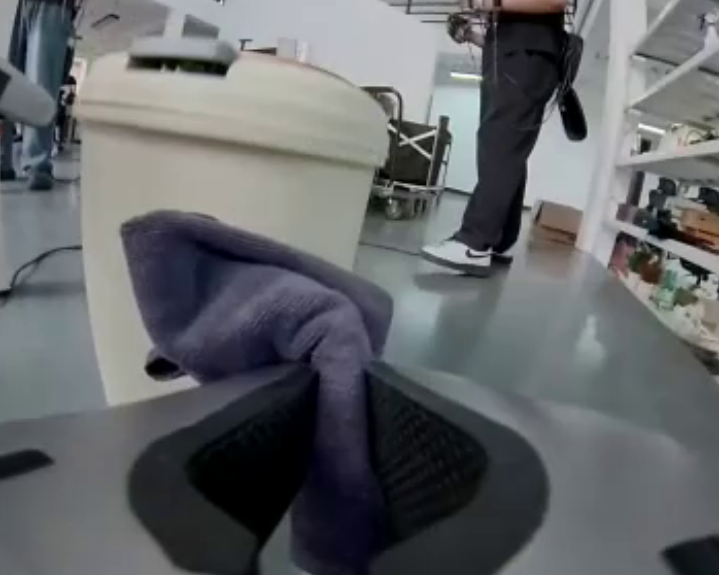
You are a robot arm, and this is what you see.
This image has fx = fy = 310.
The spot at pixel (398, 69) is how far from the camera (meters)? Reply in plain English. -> From where the picture was taken, the spot at pixel (398, 69) is about 3.011 m away.
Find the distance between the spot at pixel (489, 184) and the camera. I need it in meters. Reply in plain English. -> Relative to the camera, the spot at pixel (489, 184) sits at a depth of 1.196 m.
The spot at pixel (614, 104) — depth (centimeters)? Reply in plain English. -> From the viewpoint of this photo, the spot at pixel (614, 104) is 166.8 cm away.
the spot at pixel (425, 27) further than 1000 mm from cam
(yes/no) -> yes
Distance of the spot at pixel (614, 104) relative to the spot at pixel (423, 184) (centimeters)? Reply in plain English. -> Going straight from the spot at pixel (423, 184) to the spot at pixel (614, 104) covers 166.5 cm.
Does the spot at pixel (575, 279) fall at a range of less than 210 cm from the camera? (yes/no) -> yes
